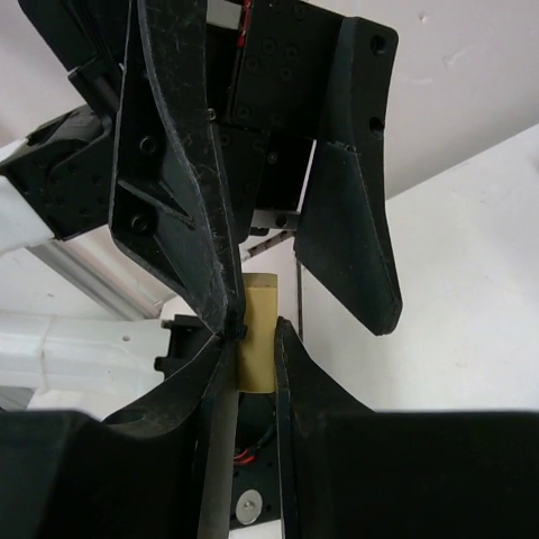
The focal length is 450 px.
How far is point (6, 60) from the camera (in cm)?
50.6
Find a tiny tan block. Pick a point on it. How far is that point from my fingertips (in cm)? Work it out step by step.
Where the fingertips would meet: pixel (259, 330), depth ≈ 14.9 cm
Tiny tan block: pixel (256, 364), depth ≈ 12.9 cm
Forward = object depth - fingertip depth = 12.9 - 14.9 = -2.0 cm
Right of the fingertips ≈ 0.0 cm
Down from the fingertips ≈ 0.8 cm
Distance = √(forward² + right² + down²) = √((-2.0)² + 0.0² + 0.8²) = 2.2 cm
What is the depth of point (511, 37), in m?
0.500
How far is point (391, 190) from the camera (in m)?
0.632
